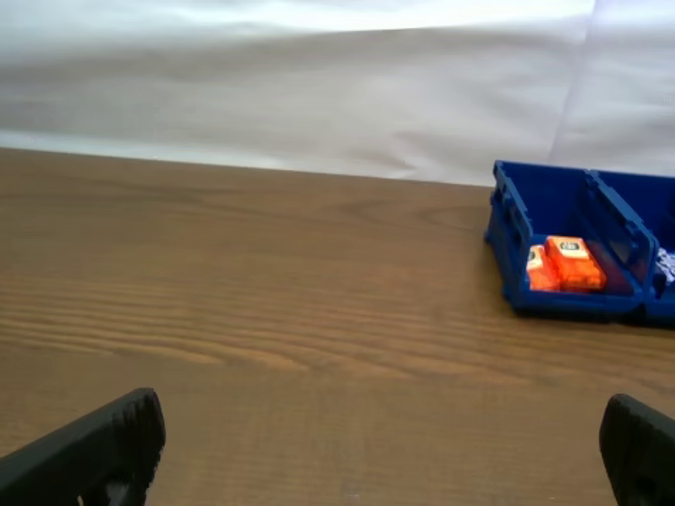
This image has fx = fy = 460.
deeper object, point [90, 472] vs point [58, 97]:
point [58, 97]
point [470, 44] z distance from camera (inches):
20.3
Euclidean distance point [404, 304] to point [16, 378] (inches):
11.2
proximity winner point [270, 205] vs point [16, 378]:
point [16, 378]
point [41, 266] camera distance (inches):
16.9
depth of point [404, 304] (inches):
15.5
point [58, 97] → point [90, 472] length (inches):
26.6
